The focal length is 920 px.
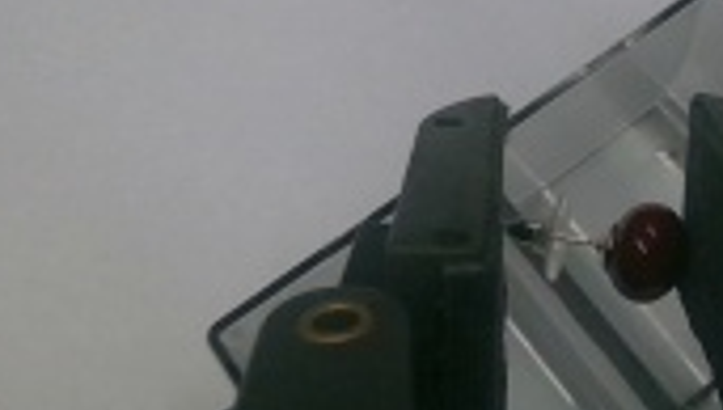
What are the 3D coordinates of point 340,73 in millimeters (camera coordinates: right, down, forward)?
(-5, -34, 237)

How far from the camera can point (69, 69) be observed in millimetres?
249

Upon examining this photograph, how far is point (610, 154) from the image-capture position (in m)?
0.216

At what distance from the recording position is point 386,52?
0.237 m

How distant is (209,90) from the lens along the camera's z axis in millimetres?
241

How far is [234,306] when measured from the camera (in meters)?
0.220

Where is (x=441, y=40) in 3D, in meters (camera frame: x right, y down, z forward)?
(0.021, -0.043, 0.236)

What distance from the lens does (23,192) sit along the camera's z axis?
0.781ft

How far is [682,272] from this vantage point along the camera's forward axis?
0.290 ft

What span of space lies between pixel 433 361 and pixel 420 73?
0.553ft

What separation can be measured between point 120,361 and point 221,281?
0.028 m

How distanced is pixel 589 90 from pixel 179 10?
11.9cm

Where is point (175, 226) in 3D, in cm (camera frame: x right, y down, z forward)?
(-4.3, 0.4, 22.9)

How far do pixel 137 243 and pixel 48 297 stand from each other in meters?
0.023

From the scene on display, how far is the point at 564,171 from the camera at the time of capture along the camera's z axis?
0.215 m

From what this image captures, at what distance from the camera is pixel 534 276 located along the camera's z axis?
209mm

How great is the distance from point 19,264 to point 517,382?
0.120m

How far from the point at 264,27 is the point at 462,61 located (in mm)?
54
